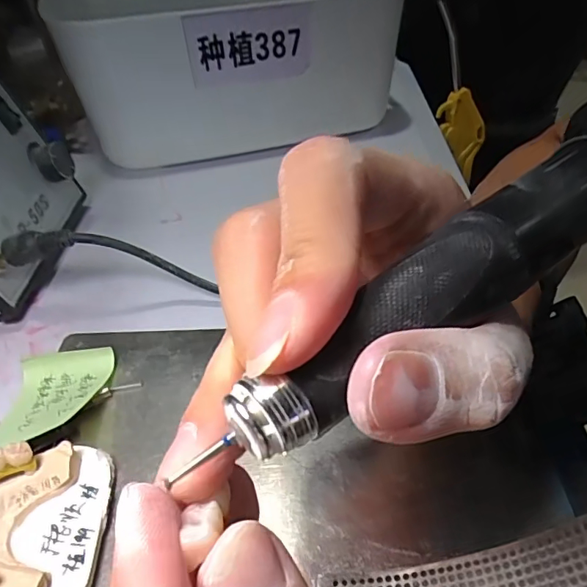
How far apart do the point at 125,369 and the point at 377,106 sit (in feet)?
1.195

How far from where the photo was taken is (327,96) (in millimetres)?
469

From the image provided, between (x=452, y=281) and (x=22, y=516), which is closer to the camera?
(x=452, y=281)

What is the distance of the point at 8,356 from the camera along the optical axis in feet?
0.974

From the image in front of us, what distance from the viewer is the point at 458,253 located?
0.352 feet

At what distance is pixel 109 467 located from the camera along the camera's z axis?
226mm

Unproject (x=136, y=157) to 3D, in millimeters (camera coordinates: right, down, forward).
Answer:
(-139, -118, 459)

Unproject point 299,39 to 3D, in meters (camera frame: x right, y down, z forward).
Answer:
(0.006, -0.205, 0.428)

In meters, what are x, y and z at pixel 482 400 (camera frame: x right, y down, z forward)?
(0.037, 0.021, 0.091)

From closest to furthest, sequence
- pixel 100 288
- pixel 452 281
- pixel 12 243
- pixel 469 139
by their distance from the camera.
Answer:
pixel 452 281 → pixel 12 243 → pixel 100 288 → pixel 469 139

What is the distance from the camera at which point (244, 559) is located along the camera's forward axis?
0.084 m

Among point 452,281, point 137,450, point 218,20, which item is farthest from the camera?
point 218,20

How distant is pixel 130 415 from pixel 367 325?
0.199 metres

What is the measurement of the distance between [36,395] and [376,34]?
39.7 centimetres

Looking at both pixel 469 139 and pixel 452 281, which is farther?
pixel 469 139

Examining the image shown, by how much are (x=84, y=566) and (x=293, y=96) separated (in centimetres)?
40.2

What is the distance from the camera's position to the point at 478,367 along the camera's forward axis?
0.091 metres

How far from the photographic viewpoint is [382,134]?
0.500 metres

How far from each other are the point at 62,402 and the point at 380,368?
227 millimetres

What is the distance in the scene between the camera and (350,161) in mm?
101

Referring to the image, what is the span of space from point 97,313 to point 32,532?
151mm

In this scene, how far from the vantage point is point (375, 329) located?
0.312ft
